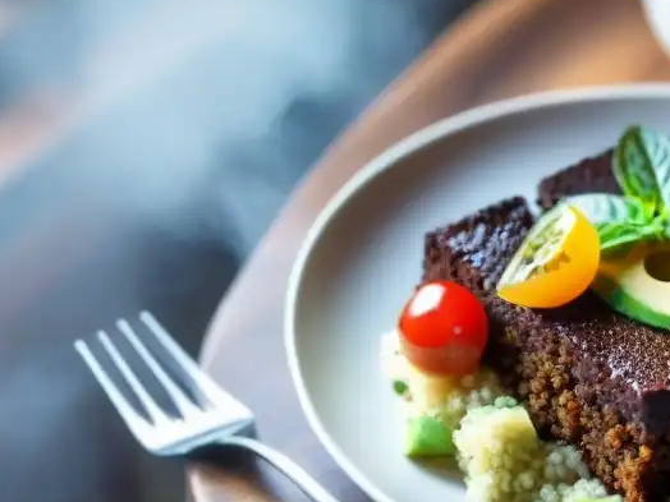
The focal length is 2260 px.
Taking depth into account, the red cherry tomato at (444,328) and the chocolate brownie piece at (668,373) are 6.5 cm apart.
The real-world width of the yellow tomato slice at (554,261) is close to 3.1 cm.
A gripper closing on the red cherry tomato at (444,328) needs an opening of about 2.5 cm.
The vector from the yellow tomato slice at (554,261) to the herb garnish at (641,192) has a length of 5.0 cm.
